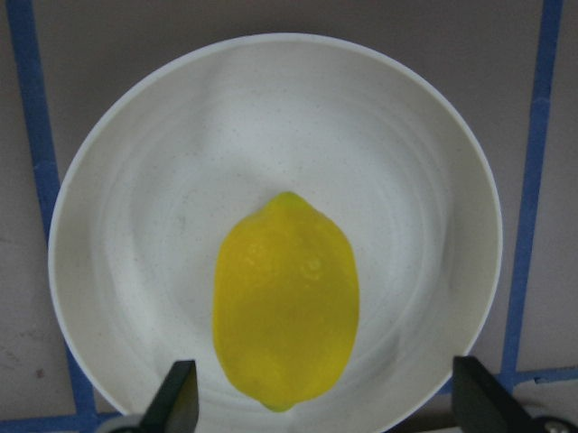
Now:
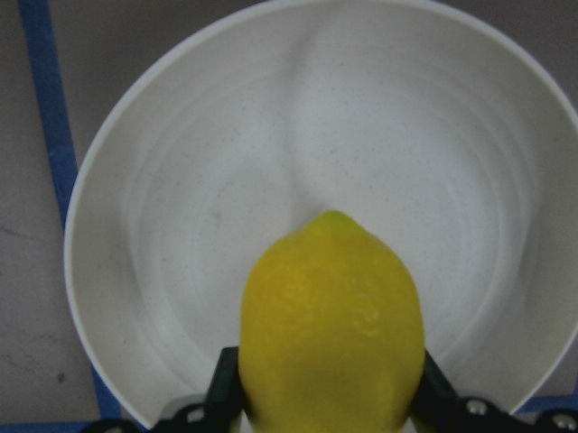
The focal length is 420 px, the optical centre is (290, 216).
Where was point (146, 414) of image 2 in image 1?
[120, 398]
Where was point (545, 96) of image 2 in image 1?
[446, 116]
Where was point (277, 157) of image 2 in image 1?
[234, 168]
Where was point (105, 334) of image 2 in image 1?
[82, 325]
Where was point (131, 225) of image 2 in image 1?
[107, 228]
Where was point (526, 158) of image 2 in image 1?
[439, 166]
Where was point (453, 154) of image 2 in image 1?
[381, 164]
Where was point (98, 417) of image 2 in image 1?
[74, 411]
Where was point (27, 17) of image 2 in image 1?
[18, 52]
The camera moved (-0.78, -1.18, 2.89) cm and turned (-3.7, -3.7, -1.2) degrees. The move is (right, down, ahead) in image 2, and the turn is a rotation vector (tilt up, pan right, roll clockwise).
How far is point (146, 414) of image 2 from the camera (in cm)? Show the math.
Match in image 1: (120, 398)
Lens distortion: small
Without the rotation = (120, 398) rotated by (3.7, 3.7, 1.2) degrees = (151, 360)
Disparity in y = 360 - 414 = -54 px
Pixels from centre = 360 - 216 = 144 px
Depth = (focal length * move down - pixels from centre * move ahead) / disparity = (420 * (-1.18) - 144 * 2.89) / (-54) = (-495.6 - 416.16) / (-54) = -911.76 / (-54) = 16.9 cm
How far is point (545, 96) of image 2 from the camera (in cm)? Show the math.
Match in image 1: (446, 116)
Lens distortion: small
Without the rotation = (446, 116) rotated by (3.7, 3.7, 1.2) degrees = (483, 87)
Disparity in x = 483 - 545 = -62 px
Pixels from centre = 483 - 290 = 193 px
Depth = (focal length * move right - pixels from centre * move ahead) / disparity = (420 * (-0.78) - 193 * 2.89) / (-62) = (-327.6 - 557.77) / (-62) = -885.37 / (-62) = 14.3 cm
